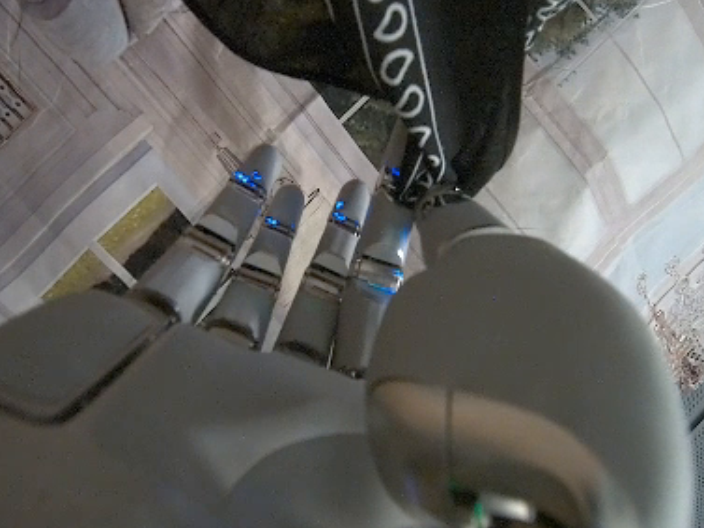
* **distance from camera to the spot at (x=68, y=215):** 42 centimetres
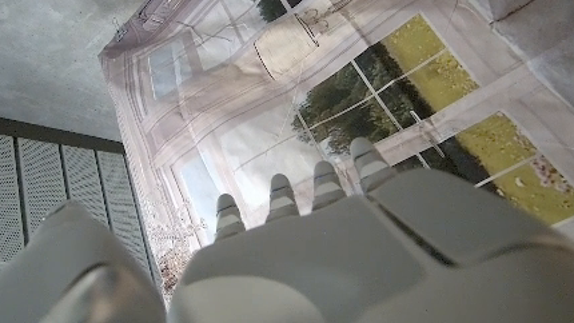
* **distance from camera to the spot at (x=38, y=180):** 110 centimetres
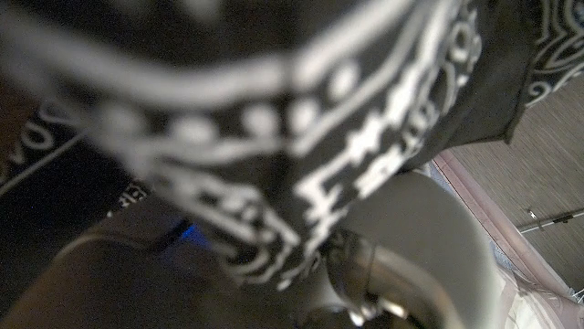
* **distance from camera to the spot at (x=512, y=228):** 75 centimetres
